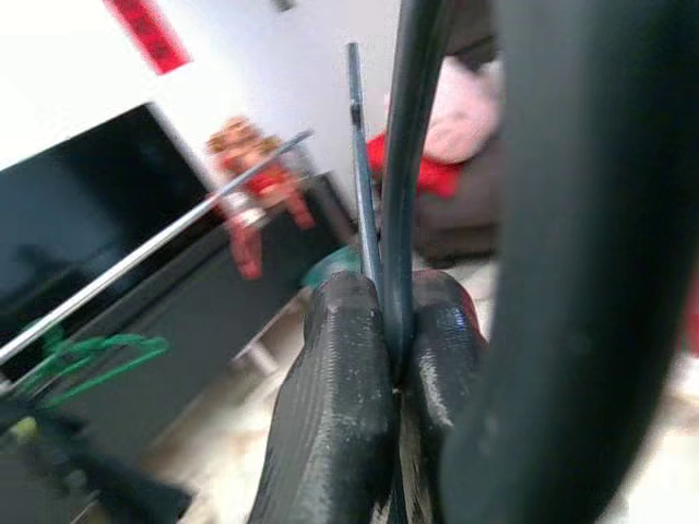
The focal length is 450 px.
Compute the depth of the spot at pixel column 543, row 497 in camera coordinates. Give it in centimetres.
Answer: Approx. 6.4 cm.
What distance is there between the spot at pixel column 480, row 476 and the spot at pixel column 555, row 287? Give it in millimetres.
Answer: Approx. 33 mm.
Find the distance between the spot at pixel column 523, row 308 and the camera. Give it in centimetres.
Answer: Approx. 6.4 cm.
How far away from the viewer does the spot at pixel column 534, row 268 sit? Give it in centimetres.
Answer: Approx. 6.2 cm.
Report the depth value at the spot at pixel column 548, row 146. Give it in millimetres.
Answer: Approx. 59 mm.
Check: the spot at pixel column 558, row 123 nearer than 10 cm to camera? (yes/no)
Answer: Yes.
